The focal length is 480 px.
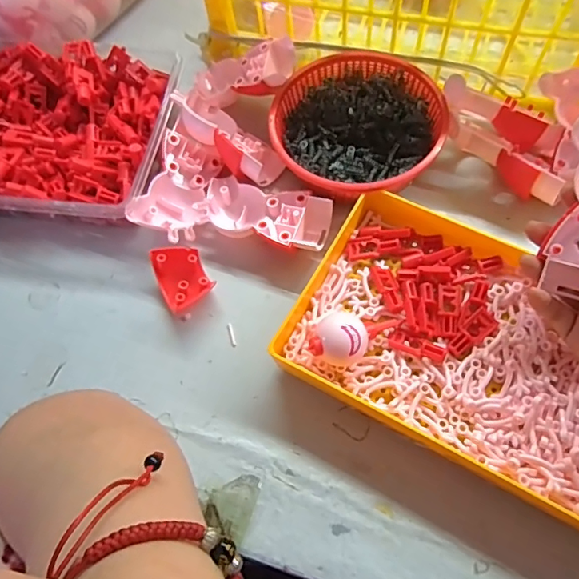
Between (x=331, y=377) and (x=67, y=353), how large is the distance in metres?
0.199

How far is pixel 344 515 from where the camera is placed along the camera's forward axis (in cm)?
30.1

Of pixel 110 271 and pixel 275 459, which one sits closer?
pixel 275 459

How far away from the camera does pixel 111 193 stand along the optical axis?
38.2cm

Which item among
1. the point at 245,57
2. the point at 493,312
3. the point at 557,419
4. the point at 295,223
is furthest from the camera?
the point at 245,57

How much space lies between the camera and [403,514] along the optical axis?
298mm

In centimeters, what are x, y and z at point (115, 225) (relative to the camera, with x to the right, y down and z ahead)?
(-14.4, -5.3, 40.6)

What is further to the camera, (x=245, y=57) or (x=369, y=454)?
(x=245, y=57)

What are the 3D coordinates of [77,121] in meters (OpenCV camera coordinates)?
(-0.187, -0.147, 0.436)

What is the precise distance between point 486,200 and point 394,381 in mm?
179

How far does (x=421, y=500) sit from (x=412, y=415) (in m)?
0.056

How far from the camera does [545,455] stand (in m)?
0.285

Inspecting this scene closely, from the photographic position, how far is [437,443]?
29.7 cm

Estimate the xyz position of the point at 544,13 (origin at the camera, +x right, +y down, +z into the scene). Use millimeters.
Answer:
(263, -283, 495)

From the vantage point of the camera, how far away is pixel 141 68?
1.406 ft

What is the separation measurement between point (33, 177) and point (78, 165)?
0.039 metres

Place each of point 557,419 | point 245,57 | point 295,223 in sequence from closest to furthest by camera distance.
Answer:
point 557,419, point 295,223, point 245,57

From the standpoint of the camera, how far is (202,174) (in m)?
0.408

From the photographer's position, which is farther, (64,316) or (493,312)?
(64,316)

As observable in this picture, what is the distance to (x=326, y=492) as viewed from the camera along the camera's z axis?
0.308 m

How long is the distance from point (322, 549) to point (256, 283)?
0.191 metres

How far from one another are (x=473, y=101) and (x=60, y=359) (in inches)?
14.53

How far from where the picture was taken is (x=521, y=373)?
12.06 inches
